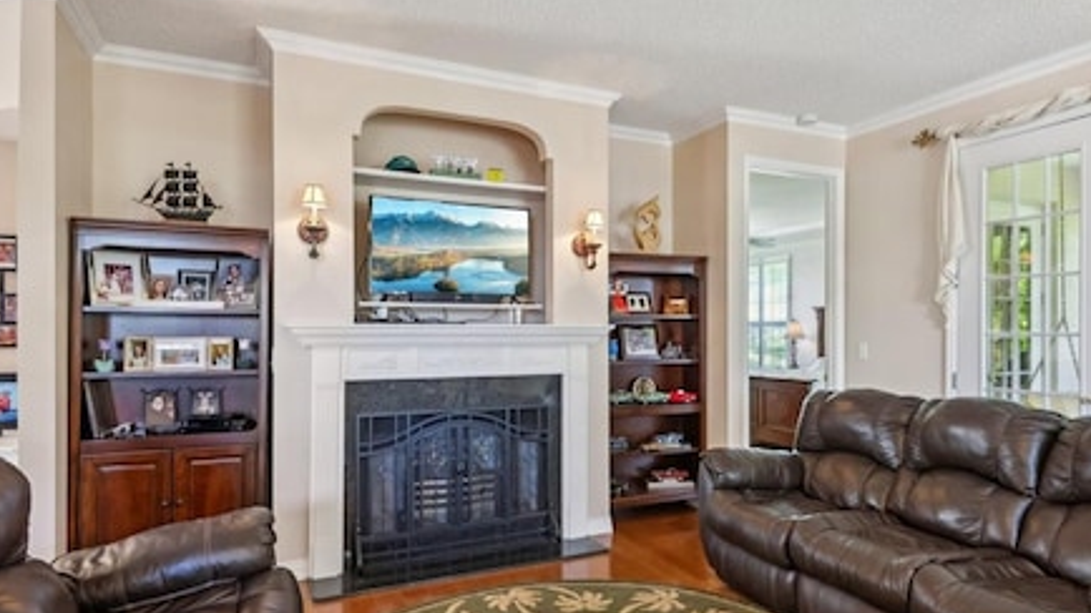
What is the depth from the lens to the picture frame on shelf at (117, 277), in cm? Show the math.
Opposite edges: (88, 277), (144, 277)
Actual size across the line of sight: about 29.4 cm
Size in pixels = 144 - 88 = 56 px
Focal length: about 710 px
Depth = focal length * actual size / size in pixels = 710 * 29.4 / 56 = 372.8 cm
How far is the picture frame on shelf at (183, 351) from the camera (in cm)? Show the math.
Opposite edges: (152, 353), (207, 353)
Actual size across the line of sight: about 30.0 cm
Size in pixels = 207 - 152 = 55 px
Depth = focal length * actual size / size in pixels = 710 * 30.0 / 55 = 387.3 cm
